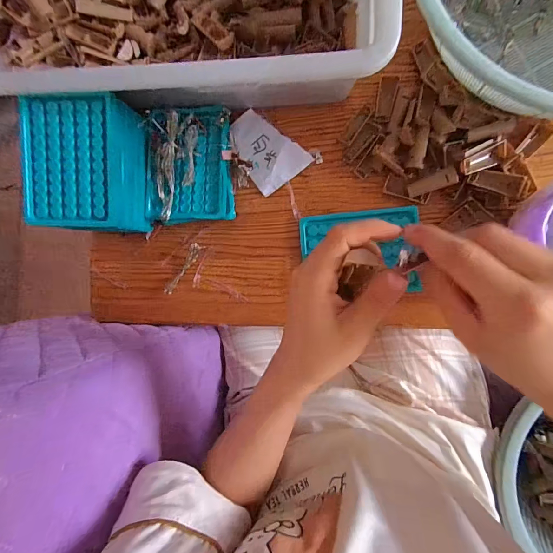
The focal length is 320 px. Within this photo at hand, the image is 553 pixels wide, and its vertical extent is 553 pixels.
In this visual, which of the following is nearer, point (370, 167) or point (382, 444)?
point (382, 444)

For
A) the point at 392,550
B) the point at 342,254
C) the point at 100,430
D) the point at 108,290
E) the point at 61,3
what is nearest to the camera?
the point at 342,254

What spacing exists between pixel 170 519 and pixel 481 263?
0.28 meters

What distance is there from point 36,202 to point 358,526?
16.26 inches

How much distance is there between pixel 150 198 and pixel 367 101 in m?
0.27

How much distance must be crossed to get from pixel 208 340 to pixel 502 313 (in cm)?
34.6

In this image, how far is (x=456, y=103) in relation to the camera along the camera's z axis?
32.7cm

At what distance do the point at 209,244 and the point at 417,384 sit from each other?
0.30 m

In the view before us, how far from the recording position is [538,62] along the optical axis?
1.080 ft

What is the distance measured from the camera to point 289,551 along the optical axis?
0.23 m

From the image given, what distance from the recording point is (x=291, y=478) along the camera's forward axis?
32.8 cm

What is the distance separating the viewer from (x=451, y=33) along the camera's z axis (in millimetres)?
252

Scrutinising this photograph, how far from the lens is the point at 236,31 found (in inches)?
12.88

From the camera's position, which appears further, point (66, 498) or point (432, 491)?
point (432, 491)

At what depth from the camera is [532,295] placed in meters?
0.14

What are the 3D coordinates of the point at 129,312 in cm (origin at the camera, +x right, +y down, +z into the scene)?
(-18.5, 4.5, 40.8)

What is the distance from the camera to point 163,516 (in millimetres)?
251

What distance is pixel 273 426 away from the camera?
25.8 centimetres

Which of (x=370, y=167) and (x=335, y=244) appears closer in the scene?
(x=335, y=244)

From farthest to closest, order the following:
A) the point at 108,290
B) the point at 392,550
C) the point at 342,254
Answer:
the point at 108,290 → the point at 392,550 → the point at 342,254

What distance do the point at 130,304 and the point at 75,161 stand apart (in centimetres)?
17.3

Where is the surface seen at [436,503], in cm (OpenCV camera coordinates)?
(12.9, 18.4, 26.0)

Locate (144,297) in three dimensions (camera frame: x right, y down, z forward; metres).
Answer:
(-0.165, 0.026, 0.407)
